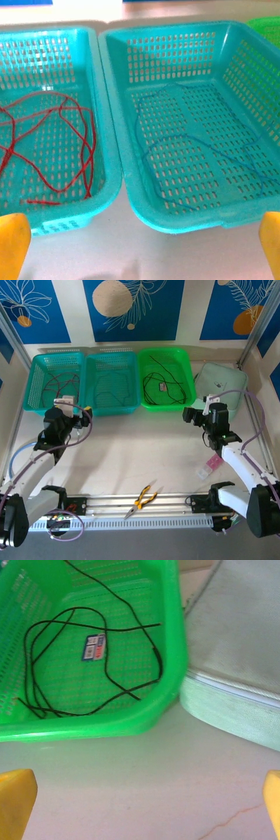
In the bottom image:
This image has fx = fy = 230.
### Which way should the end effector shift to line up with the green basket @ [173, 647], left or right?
right

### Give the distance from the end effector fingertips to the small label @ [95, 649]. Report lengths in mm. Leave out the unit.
287

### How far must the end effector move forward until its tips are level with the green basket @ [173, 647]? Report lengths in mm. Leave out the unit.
119

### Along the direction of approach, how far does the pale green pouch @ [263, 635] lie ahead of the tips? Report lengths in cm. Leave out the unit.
12.8

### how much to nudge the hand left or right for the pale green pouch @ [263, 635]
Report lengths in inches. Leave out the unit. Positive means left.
-3.8

